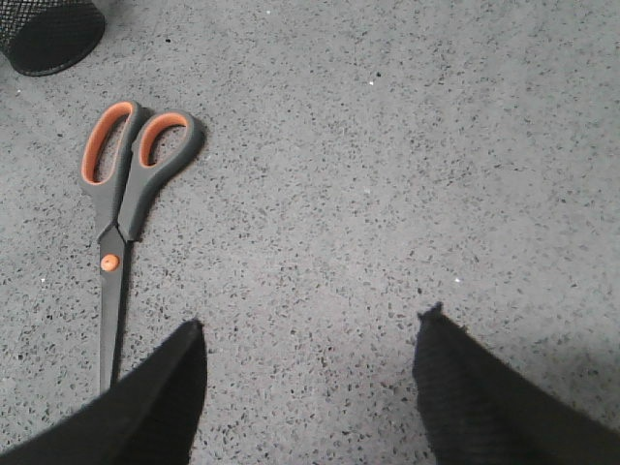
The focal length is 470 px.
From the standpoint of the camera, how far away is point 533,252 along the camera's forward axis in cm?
23.9

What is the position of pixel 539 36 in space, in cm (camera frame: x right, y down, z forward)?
(14.5, -12.0, 30.8)

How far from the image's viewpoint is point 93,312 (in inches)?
10.49

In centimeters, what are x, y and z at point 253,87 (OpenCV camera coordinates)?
(-4.2, -9.4, 33.2)

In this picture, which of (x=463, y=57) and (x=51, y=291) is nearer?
(x=51, y=291)

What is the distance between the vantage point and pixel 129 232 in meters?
0.28

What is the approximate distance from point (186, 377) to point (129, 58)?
338 millimetres

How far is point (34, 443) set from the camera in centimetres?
6.7

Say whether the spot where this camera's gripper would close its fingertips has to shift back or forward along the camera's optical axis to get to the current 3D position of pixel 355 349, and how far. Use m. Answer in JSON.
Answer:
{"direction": "forward", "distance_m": 0.114}

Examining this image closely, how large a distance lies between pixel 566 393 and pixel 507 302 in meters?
0.04

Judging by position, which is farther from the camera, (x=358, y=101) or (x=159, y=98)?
(x=159, y=98)

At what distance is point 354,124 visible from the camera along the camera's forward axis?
0.983 feet

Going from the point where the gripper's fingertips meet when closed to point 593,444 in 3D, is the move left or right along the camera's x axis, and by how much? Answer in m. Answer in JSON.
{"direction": "right", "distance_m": 0.036}

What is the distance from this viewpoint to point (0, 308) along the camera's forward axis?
0.28 metres

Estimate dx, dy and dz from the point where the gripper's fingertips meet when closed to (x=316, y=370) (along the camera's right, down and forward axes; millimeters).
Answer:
(1, 40, 112)

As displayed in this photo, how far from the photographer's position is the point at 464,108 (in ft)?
0.95

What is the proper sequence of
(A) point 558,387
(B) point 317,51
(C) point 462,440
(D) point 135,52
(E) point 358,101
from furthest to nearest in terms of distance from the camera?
(D) point 135,52, (B) point 317,51, (E) point 358,101, (A) point 558,387, (C) point 462,440

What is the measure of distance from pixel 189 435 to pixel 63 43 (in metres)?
0.37

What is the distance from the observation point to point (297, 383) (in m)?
0.23

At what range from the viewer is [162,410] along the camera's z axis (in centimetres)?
8.3

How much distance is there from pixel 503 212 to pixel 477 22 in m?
0.15

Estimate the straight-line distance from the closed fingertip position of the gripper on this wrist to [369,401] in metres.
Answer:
0.12

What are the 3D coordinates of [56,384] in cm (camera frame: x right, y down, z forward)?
(-13.4, 8.4, 24.9)

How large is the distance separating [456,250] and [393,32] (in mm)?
173

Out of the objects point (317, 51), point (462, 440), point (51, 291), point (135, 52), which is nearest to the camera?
point (462, 440)

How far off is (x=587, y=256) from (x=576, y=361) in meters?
0.05

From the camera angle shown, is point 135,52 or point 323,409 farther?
point 135,52
